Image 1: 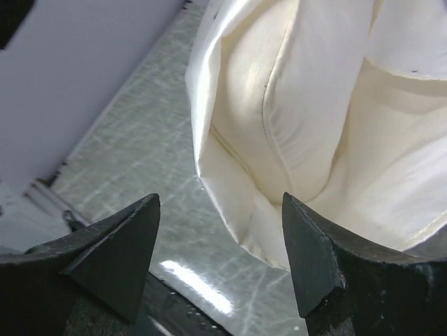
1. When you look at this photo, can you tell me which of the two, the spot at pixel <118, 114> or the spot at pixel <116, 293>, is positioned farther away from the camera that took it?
spot at pixel <118, 114>
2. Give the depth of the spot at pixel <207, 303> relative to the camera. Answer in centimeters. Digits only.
53.3
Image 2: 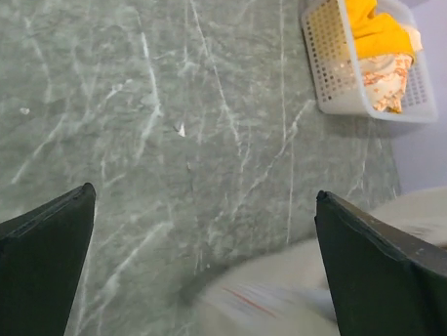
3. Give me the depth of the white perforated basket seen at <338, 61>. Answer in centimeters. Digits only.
62.0
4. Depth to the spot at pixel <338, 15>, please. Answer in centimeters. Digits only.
60.6
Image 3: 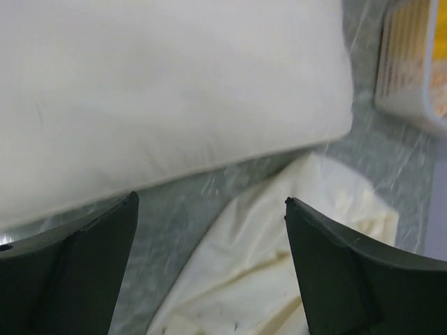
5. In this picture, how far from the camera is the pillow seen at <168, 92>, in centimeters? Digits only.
22.6
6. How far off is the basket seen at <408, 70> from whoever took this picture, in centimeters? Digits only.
44.1
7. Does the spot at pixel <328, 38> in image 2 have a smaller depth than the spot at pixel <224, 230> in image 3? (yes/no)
No
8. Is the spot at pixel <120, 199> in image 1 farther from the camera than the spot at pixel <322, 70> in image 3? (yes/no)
Yes
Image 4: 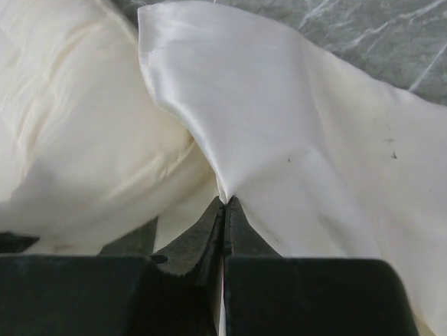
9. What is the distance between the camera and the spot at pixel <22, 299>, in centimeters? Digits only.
3.2
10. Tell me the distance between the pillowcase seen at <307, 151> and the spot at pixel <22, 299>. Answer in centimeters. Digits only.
20.2
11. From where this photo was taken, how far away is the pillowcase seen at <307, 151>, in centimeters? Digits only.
21.5
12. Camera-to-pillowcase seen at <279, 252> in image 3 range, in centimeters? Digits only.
36.1
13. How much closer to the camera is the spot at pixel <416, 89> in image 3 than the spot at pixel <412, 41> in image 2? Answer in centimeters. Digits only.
30.1
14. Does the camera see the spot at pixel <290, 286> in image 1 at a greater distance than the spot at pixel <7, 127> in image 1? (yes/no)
No
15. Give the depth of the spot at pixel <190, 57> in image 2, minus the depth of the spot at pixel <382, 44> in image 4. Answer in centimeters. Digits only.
25.8
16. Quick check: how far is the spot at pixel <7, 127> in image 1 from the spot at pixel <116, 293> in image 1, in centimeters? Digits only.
72.4
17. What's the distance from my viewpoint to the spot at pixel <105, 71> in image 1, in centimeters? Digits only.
77.3
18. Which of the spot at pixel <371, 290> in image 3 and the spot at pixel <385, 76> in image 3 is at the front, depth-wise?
spot at pixel <371, 290> in image 3
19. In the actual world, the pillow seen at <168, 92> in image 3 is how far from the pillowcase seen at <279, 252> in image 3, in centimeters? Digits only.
25.1
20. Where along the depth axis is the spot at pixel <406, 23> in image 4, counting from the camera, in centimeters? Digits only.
22.8
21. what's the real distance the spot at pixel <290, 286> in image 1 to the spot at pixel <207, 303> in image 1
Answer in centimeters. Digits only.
16.4
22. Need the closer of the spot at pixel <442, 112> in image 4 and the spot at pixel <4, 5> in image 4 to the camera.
spot at pixel <442, 112> in image 4
